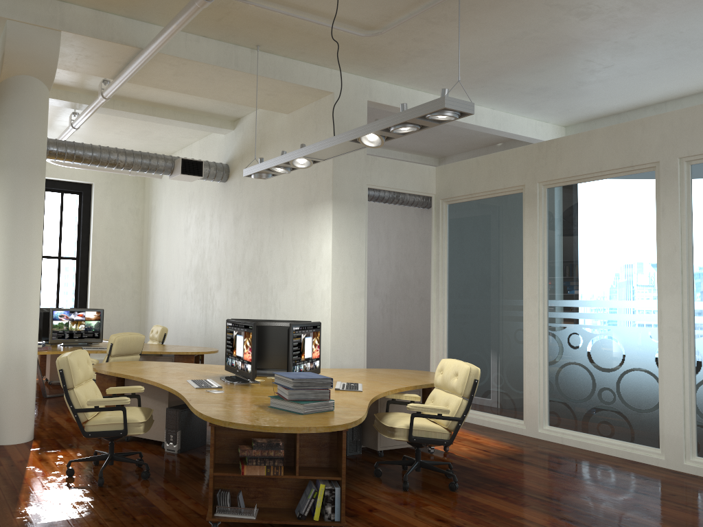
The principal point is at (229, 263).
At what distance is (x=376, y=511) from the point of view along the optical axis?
4339 mm

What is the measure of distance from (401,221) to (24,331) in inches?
362

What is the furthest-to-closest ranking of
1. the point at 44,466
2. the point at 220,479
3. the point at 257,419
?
the point at 44,466
the point at 220,479
the point at 257,419

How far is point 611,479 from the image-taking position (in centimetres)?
531

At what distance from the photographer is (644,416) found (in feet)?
19.7

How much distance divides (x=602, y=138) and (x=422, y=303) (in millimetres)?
6370

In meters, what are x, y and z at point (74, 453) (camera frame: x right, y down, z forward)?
(-1.46, 1.79, 5.71)

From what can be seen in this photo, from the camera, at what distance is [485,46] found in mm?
6923

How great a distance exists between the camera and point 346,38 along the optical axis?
6824 mm

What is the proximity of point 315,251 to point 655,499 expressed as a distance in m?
4.32

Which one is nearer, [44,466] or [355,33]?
[44,466]

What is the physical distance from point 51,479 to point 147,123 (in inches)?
268

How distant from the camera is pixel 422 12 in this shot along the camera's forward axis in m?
6.05

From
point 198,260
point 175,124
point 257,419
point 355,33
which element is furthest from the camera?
point 198,260

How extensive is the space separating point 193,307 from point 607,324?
6610 millimetres

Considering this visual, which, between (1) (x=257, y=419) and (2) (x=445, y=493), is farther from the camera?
(2) (x=445, y=493)

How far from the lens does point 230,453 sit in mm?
4105

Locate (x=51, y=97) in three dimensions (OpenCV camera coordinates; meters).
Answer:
(-2.54, -2.38, 8.70)

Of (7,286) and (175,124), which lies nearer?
(7,286)

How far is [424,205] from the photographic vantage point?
40.3 ft

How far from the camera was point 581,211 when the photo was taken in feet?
22.0

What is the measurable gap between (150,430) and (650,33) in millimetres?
6718

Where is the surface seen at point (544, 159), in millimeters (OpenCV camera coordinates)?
(3634, -1203, 7043)
